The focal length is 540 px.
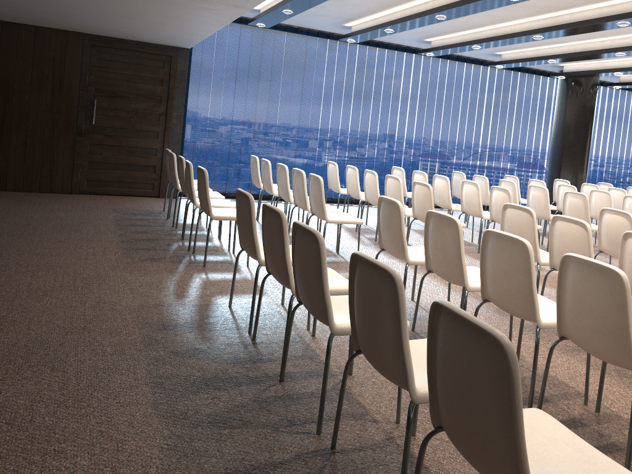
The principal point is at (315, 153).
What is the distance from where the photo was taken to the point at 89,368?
2808mm

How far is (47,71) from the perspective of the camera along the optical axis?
8.01 m

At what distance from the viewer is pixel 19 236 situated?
5.41m

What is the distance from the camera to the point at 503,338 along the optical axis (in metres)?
1.34

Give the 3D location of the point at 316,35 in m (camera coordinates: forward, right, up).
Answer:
(9.82, 0.01, 2.14)

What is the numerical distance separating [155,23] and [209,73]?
2.53 metres

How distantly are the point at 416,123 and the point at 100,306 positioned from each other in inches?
315

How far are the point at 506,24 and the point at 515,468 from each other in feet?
24.2

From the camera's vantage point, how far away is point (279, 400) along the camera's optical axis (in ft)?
8.78

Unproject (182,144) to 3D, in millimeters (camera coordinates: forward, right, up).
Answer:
(9049, -2225, 156)

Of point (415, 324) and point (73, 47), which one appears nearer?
point (415, 324)

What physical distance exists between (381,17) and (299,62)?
81.9 inches

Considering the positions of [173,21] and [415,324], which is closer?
[415,324]

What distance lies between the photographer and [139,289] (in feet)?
13.6

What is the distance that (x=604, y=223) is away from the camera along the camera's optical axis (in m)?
5.18

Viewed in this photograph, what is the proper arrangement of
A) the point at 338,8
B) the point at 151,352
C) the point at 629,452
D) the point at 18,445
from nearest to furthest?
the point at 18,445 → the point at 629,452 → the point at 151,352 → the point at 338,8

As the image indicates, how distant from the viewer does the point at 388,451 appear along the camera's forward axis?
2.34 m

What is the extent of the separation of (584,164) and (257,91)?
7.01 m

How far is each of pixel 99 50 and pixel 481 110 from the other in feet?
24.5

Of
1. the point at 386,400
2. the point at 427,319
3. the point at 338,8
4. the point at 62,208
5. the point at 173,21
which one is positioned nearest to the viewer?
the point at 386,400

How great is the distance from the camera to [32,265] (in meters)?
4.47

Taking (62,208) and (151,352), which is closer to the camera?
(151,352)

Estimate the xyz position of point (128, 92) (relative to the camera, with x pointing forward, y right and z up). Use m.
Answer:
(8.49, -2.94, 0.96)
